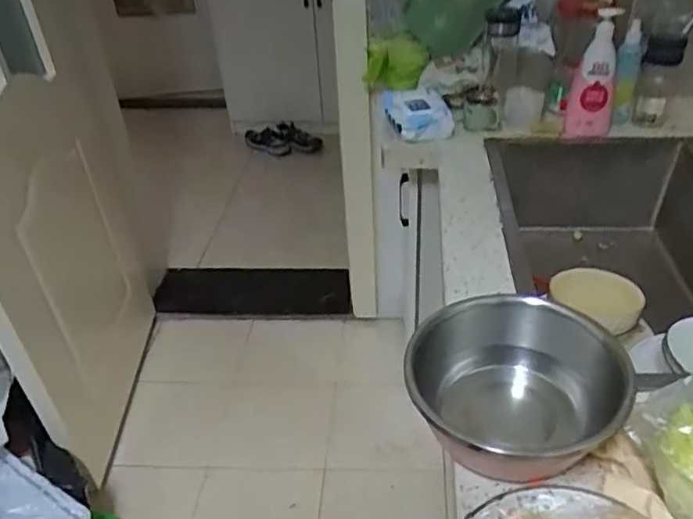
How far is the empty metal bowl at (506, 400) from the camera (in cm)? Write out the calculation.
Edge pixels: (405, 387), (635, 387)
Actual size ≈ 23.2 cm
Apparent size = 635 - 405 = 230 px
Focal length ≈ 610 px
Depth = focal length × actual size / apparent size = 610 × 23.2 / 230 = 61.5 cm
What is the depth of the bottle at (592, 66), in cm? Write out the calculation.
Edge pixels: (602, 8), (585, 137)
Actual size ≈ 24.6 cm
Apparent size = √((602 - 585)² + (137 - 8)²) = 130 px
Depth = focal length × actual size / apparent size = 610 × 24.6 / 130 = 115.4 cm
